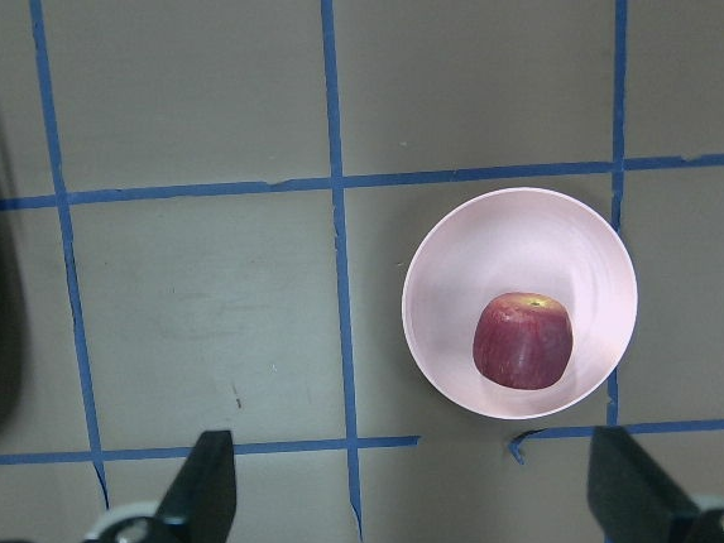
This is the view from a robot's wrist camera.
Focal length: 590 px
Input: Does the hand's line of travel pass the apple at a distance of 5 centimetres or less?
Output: no
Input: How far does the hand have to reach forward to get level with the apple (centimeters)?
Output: 28.6 centimetres
